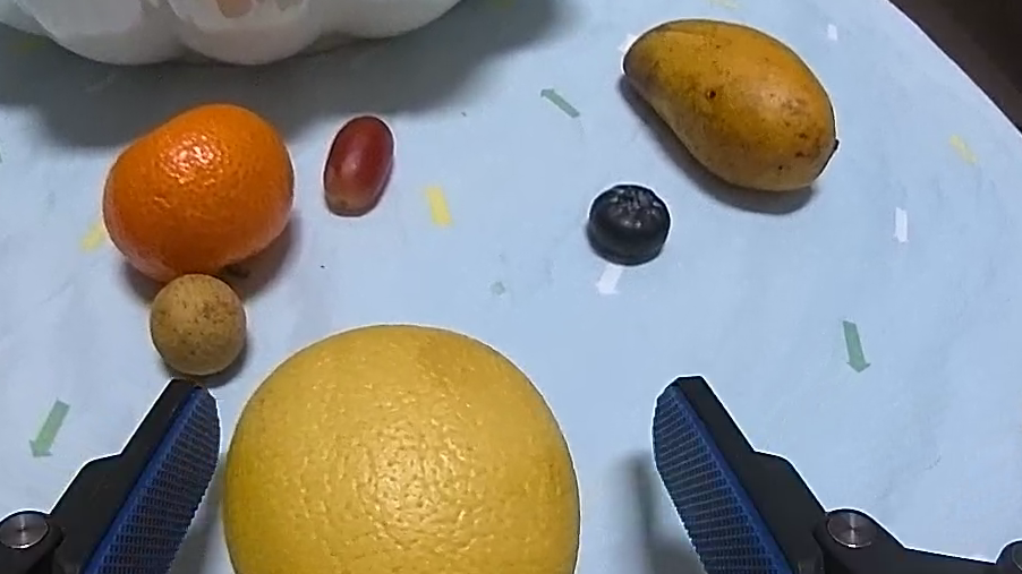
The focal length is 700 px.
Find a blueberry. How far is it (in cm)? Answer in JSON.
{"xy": [630, 222], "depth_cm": 16.9}
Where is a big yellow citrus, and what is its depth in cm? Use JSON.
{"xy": [403, 520], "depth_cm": 8.0}
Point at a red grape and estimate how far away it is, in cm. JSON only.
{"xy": [358, 163], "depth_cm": 18.4}
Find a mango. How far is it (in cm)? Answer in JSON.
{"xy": [732, 103], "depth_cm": 17.4}
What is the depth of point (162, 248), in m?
0.15
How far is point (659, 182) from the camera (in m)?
0.19
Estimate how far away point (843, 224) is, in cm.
17.9
